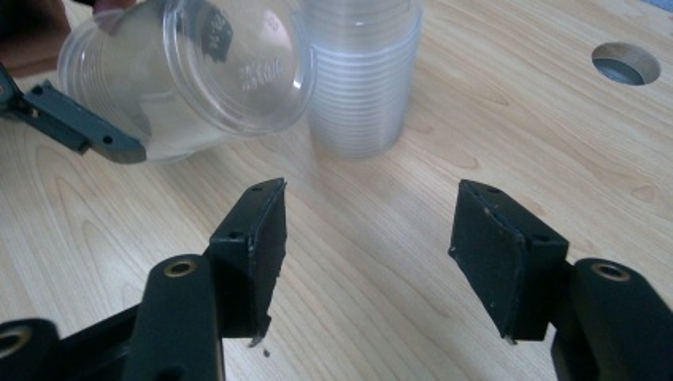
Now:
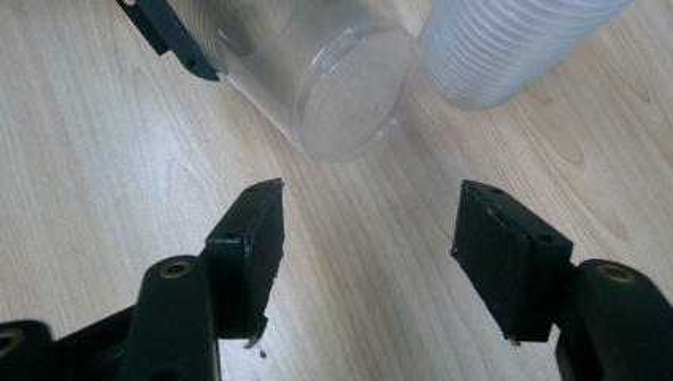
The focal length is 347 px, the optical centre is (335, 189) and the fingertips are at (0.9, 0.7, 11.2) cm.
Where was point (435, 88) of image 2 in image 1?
[335, 152]
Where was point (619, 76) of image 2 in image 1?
[477, 95]
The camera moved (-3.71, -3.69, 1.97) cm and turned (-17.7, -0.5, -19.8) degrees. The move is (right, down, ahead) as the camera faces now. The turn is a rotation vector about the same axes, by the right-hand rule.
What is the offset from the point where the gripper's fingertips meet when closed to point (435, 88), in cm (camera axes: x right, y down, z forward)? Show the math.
In image 1: (335, 152)
Lens distortion: small
With the camera's turn undone = (335, 152) rotated by (17.7, 0.5, 19.8) degrees = (371, 41)
Parallax in x = 371 - 435 = -64 px
Pixels from centre = 371 - 335 = 36 px
Depth = (focal length × move right - pixels from centre × move ahead) / parallax = (347 × (-3.71) - 36 × 1.97) / (-64) = (-1287.37 - 70.92) / (-64) = -1358.29 / (-64) = 21.2 cm
Right of the camera = (x - centre x) × depth / focal length = (435 - 335) × 21.2 / 347 = 6.1 cm
Down from the camera = (y - centre y) × depth / focal length = (88 - 189) × 21.2 / 347 = -6.2 cm
Offset = (right, down, depth) - fingertips = (6.1, -6.2, 21.2) - (0.9, 0.7, 11.2) = (5.2, -6.9, 10.0) cm
Would closing now pinch that exact spot? no
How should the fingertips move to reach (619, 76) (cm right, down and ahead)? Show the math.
In image 1: (477, 95)
Lens distortion: small
With the camera's turn undone = (477, 95) rotated by (17.7, 0.5, 19.8) degrees = (544, 32)
Parallax in x = 544 - 619 = -75 px
Pixels from centre = 544 - 335 = 209 px
Depth = (focal length × move right - pixels from centre × move ahead) / parallax = (347 × (-3.71) - 209 × 1.97) / (-75) = (-1287.37 - 411.73) / (-75) = -1699.1 / (-75) = 22.7 cm
Right of the camera ≈ 18.8 cm
Down from the camera ≈ -7.5 cm
Offset = (right, down, depth) - fingertips = (18.8, -7.5, 22.7) - (0.9, 0.7, 11.2) = (17.9, -8.2, 11.5) cm
Would closing now pinch that exact spot? no
